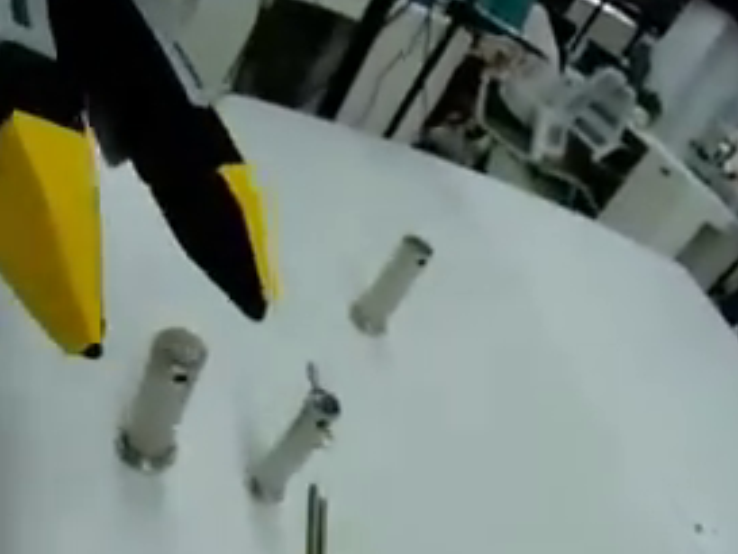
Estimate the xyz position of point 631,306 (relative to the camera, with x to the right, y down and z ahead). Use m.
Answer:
(0.321, 0.027, 0.649)

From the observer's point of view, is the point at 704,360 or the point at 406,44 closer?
the point at 704,360

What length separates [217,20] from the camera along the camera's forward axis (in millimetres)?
1247

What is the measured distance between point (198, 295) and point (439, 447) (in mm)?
156

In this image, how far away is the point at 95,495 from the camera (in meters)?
0.189

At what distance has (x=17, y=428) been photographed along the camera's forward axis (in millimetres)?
192

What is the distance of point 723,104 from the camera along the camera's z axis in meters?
4.592

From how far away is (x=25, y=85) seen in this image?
101 millimetres

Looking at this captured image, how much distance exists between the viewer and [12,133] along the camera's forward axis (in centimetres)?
9.5

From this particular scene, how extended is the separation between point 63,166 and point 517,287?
0.453 m

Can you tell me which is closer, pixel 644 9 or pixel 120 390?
pixel 120 390

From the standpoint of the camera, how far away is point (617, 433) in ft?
1.362

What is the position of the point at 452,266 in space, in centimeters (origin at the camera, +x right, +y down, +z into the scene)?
(7.0, -1.0, 47.4)

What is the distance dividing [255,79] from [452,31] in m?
0.824

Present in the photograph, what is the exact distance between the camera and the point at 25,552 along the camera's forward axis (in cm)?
15.7

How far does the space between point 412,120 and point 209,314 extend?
6.623ft

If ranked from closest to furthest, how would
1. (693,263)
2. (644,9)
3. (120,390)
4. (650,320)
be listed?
(120,390), (650,320), (693,263), (644,9)

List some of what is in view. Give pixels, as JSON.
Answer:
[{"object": "cotter pin", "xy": [314, 541]}]
